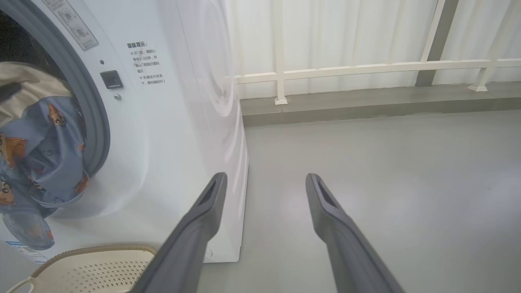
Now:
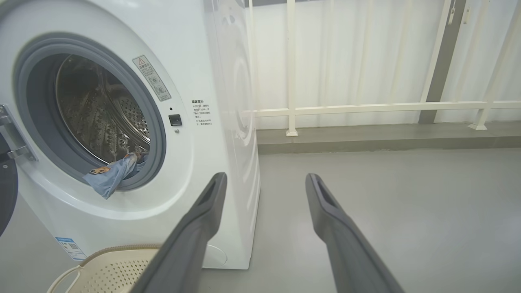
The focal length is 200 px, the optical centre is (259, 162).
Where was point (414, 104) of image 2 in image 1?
[415, 63]
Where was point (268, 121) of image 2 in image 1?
[253, 89]
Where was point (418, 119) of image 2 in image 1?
[415, 82]
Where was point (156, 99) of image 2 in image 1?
[77, 48]
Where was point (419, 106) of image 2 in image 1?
[419, 66]
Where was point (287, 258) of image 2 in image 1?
[282, 243]
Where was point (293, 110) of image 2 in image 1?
[281, 74]
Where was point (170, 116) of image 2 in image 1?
[103, 74]
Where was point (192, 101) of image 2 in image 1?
[128, 46]
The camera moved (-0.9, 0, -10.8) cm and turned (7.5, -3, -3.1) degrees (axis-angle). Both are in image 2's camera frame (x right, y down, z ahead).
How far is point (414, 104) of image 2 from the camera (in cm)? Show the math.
Match in image 1: (415, 63)
Lens distortion: small
With the camera's turn undone = (415, 63) rotated by (-7.5, 3, 3.1) degrees = (428, 99)
Disparity in x = 428 - 414 = 14 px
Pixels from centre = 428 - 259 = 169 px
Depth = (focal length * move right - pixels from centre * move ahead) / disparity = (200 * (-0.9) - 169 * (-10.8)) / 14 = (-180 - (-1825.2)) / 14 = 1645.2 / 14 = 117.5 cm
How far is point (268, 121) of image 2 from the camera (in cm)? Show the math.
Match in image 1: (253, 89)
Lens distortion: small
With the camera's turn undone = (253, 89) rotated by (-7.5, 3, 3.1) degrees = (267, 118)
Disparity in y = 118 - 121 = -3 px, too small to triangulate
Estimated depth: about 134.8 cm
